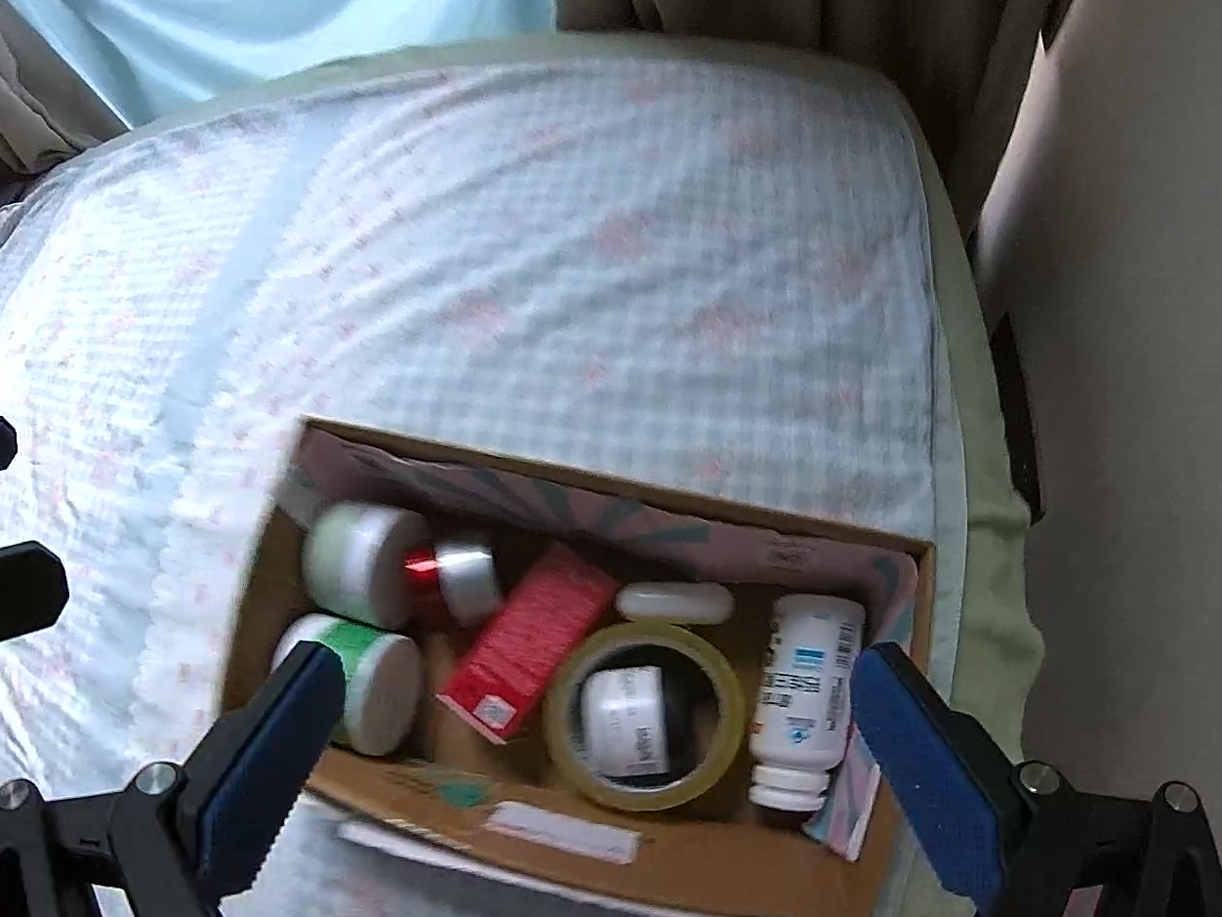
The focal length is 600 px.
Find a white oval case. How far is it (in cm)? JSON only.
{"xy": [676, 603], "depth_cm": 28.6}
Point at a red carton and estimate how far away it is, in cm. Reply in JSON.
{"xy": [535, 656], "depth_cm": 28.3}
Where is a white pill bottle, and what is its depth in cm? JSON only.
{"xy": [808, 700], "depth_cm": 25.0}
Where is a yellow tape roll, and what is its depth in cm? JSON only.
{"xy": [647, 715], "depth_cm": 25.5}
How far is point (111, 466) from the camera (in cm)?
41.3
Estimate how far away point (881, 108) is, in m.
0.45
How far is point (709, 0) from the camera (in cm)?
51.4
